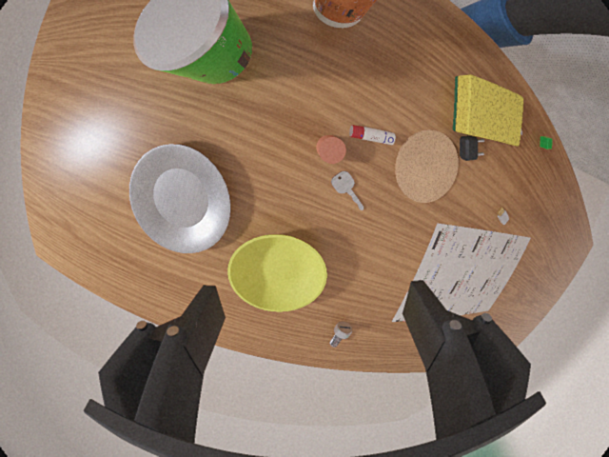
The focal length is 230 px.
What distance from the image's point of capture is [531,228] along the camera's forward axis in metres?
0.321

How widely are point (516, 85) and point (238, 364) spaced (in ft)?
8.666

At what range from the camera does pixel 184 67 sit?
11.4cm

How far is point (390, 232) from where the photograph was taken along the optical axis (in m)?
0.303

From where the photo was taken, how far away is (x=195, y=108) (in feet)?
0.706

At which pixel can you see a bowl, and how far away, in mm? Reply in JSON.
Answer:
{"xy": [277, 272], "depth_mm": 319}

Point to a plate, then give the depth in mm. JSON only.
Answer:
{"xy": [179, 199], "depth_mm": 260}

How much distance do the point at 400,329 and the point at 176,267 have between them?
1.396ft

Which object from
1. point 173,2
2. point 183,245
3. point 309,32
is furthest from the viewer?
point 183,245

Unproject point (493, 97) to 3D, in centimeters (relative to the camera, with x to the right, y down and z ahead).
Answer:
(23.2, -16.0, 18.6)

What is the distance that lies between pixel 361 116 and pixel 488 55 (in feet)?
0.742

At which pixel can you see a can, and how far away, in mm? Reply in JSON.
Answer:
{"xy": [193, 39], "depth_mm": 101}

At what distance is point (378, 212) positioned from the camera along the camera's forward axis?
0.288 meters

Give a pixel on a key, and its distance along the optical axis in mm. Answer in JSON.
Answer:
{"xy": [345, 186], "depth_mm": 266}

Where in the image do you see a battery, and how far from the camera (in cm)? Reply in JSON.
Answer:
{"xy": [371, 134], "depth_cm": 22.8}

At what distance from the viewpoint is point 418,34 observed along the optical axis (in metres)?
0.181

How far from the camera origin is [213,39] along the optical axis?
105mm

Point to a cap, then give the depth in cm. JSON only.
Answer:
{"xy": [331, 149], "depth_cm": 22.4}

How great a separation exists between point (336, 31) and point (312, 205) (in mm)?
206

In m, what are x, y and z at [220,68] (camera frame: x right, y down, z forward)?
(-0.069, -0.132, 0.151)

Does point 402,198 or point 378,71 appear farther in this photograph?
point 402,198

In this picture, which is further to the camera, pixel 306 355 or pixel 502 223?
pixel 306 355

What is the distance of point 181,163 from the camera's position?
23.5cm
